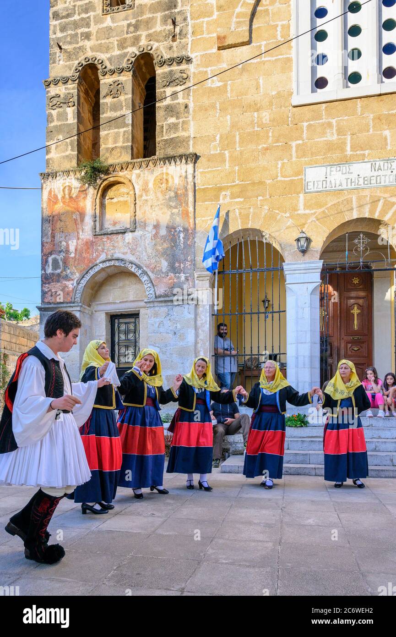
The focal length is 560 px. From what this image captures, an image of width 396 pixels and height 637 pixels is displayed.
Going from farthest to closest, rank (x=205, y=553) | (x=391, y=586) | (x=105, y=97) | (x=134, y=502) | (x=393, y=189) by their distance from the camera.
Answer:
1. (x=105, y=97)
2. (x=393, y=189)
3. (x=134, y=502)
4. (x=205, y=553)
5. (x=391, y=586)

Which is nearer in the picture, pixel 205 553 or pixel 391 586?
pixel 391 586

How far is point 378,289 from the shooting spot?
41.9 ft

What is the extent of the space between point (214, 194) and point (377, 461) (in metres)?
5.88

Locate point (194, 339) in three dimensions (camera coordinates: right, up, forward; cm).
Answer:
(-7, -42, 1097)

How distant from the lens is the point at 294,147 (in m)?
10.6

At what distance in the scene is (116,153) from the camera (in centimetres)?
1194

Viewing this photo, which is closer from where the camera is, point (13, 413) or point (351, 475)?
point (13, 413)

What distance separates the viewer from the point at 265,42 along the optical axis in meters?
11.0

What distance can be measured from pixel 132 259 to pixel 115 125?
2993mm

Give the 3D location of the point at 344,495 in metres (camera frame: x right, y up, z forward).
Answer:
(1.74, -2.11, 6.61)

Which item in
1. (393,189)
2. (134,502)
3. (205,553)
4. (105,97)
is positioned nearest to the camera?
(205,553)

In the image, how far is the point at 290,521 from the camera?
208 inches

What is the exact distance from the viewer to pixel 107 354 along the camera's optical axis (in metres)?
6.06

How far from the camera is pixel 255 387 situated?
7.48 meters

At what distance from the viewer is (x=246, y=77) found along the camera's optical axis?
435 inches

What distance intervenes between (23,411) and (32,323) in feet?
138

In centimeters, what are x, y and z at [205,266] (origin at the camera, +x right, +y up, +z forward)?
(15, 100, 1076)

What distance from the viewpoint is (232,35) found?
11.2 m

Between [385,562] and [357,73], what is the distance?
933 centimetres

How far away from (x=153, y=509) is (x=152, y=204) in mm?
7224

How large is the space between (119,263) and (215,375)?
3091 millimetres

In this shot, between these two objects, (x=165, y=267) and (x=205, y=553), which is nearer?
(x=205, y=553)
